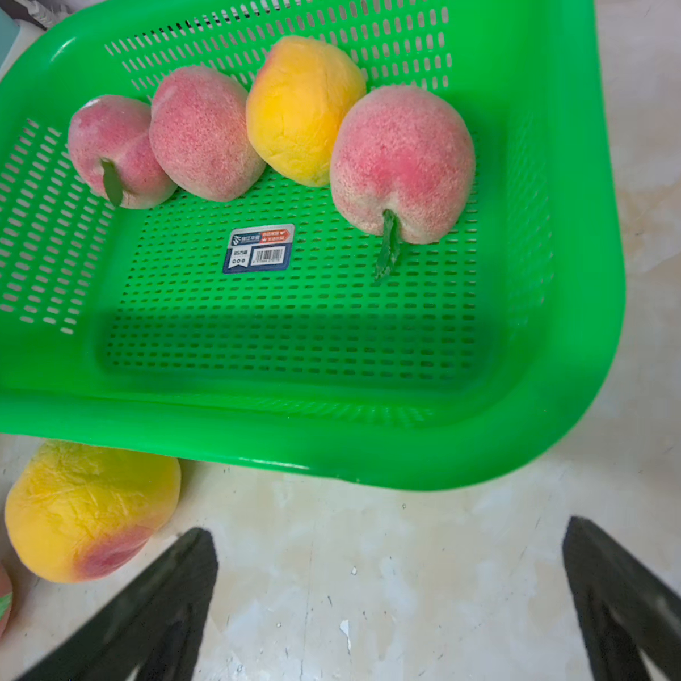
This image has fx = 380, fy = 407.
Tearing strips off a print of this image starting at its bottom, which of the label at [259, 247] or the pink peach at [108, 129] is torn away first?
the label
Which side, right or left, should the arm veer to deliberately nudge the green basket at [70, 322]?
left
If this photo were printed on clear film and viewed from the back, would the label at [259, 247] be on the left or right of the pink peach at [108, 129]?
left
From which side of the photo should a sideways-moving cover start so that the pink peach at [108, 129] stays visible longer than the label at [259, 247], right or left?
right
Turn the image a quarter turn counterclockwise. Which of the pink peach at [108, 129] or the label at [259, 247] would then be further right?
the label
